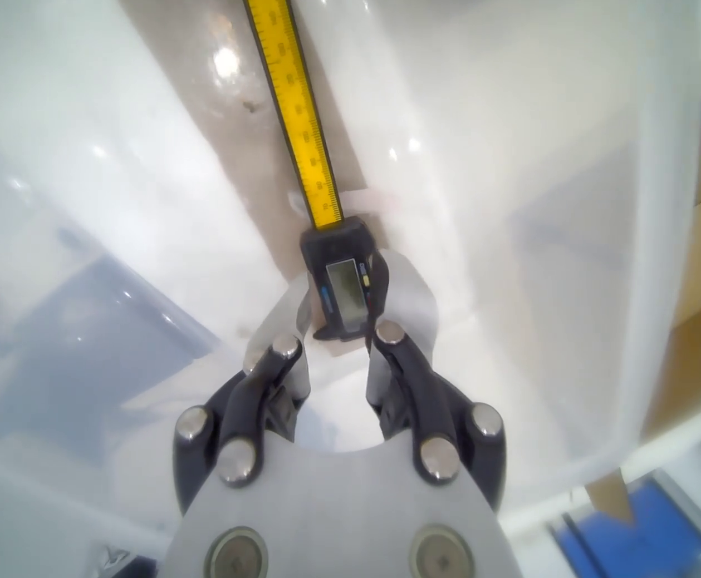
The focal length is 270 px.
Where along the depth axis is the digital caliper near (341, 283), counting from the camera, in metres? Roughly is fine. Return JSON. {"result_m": 0.13}
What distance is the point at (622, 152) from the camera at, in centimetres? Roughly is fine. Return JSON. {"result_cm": 14}
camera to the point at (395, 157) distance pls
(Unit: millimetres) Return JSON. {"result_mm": 124}
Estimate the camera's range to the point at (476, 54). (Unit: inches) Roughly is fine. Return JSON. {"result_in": 4}
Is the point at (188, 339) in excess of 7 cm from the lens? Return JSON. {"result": true}
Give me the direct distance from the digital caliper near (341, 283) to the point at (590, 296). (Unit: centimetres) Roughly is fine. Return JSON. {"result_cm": 19}
